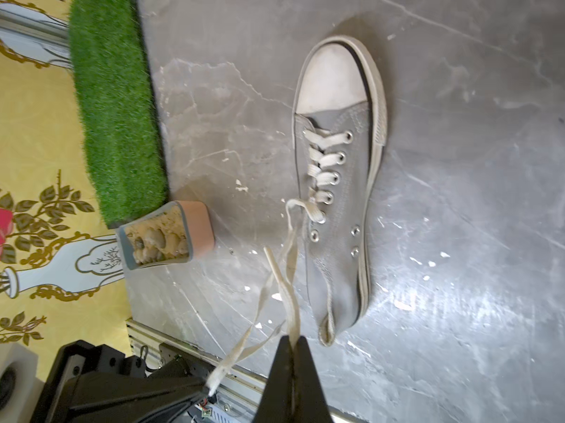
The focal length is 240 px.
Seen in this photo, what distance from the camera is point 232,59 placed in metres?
0.314

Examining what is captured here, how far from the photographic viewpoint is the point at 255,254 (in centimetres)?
34.1

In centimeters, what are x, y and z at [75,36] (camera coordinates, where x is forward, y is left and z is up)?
(56.9, 48.2, 38.1)

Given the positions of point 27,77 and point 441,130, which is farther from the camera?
point 27,77

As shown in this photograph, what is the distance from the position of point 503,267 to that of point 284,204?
210 millimetres

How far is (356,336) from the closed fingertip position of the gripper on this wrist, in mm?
203

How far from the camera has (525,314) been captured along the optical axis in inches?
6.87

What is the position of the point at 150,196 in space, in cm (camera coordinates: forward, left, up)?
(47.2, 25.6, 2.7)

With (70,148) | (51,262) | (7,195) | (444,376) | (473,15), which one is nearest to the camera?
(473,15)

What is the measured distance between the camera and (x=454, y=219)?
193 mm

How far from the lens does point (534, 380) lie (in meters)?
0.177

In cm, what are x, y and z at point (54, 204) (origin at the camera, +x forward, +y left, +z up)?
(60.1, 56.0, 1.5)

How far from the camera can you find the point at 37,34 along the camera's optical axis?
1.927 feet

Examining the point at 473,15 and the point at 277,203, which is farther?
the point at 277,203

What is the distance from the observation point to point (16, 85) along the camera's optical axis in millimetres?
561

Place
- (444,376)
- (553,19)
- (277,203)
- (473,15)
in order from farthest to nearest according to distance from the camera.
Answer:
(277,203), (444,376), (473,15), (553,19)

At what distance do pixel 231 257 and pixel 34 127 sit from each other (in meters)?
0.604

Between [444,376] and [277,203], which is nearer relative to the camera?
[444,376]

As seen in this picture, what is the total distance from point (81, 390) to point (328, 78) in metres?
0.276

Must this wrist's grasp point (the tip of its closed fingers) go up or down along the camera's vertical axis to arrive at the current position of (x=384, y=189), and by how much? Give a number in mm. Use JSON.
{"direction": "up", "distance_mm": 71}

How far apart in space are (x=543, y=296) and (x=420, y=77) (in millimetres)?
179

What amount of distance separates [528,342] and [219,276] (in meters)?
0.369

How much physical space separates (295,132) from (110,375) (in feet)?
0.779

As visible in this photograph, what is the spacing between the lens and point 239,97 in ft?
1.040

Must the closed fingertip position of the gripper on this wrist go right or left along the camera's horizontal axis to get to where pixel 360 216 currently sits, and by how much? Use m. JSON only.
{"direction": "right", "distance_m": 0.064}

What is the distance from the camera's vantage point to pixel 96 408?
0.525 ft

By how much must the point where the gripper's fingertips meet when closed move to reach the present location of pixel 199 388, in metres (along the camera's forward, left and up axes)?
(0.080, 0.064, -0.070)
